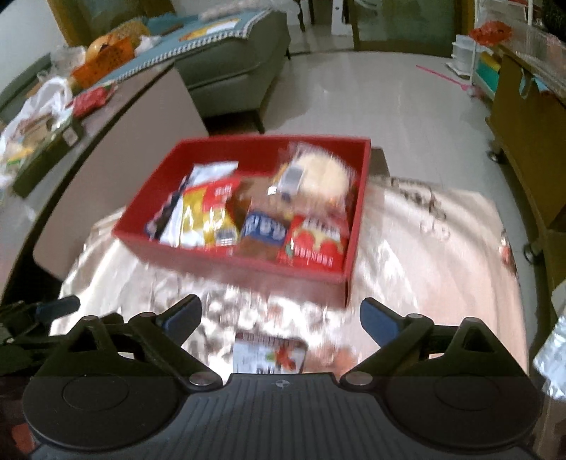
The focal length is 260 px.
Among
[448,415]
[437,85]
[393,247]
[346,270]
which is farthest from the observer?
[437,85]

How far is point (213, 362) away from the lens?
0.240 m

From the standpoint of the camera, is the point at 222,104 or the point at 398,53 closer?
the point at 222,104

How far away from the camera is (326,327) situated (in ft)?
0.788

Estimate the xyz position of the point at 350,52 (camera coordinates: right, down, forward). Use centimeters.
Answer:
(42.2, -115.3, 129.3)

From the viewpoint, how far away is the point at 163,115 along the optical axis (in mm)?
552

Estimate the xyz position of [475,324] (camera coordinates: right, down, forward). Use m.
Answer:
(0.067, 0.029, 0.070)

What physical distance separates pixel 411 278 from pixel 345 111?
33.29 inches

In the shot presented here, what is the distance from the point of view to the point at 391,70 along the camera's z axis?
1071 millimetres

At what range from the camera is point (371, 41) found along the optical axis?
4.062 ft

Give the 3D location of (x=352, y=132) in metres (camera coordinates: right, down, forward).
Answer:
(0.239, -0.363, 0.820)

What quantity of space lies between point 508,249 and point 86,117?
840 millimetres

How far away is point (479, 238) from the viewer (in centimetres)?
24.9

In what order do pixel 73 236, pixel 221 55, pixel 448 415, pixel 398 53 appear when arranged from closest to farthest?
pixel 448 415 → pixel 73 236 → pixel 221 55 → pixel 398 53

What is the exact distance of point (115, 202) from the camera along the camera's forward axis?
0.439m

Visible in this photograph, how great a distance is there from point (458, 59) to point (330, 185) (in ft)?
4.786

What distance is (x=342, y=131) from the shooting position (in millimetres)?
836

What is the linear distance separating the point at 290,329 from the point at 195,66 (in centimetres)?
77.0

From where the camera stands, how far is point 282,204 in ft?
0.791

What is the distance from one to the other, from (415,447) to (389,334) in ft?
0.219

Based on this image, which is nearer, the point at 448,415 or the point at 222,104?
the point at 448,415

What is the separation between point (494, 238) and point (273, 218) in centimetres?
26.6

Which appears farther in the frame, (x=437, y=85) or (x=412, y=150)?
(x=437, y=85)
